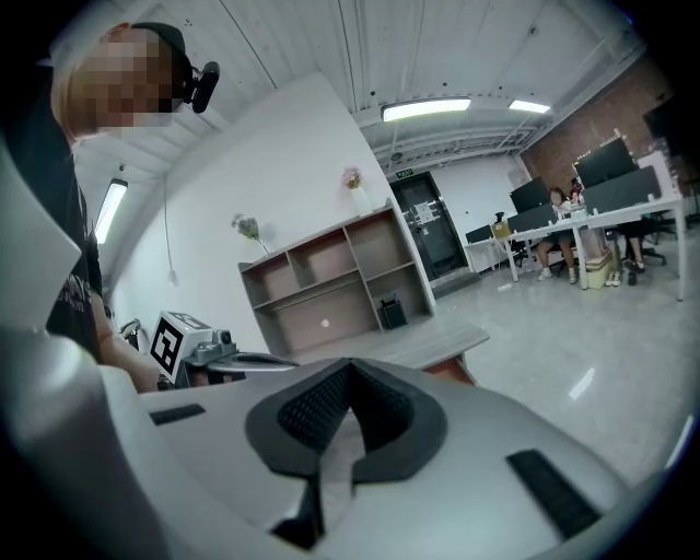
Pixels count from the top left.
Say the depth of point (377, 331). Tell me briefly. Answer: Roughly 76.0 cm from the viewpoint.
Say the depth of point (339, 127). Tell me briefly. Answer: Roughly 82.7 cm from the viewpoint.
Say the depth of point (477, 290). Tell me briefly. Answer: Roughly 238.4 cm from the viewpoint.
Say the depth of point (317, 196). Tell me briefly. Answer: Roughly 85.9 cm from the viewpoint.
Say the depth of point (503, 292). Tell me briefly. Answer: Roughly 183.2 cm from the viewpoint.
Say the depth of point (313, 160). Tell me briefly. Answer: Roughly 85.2 cm from the viewpoint.
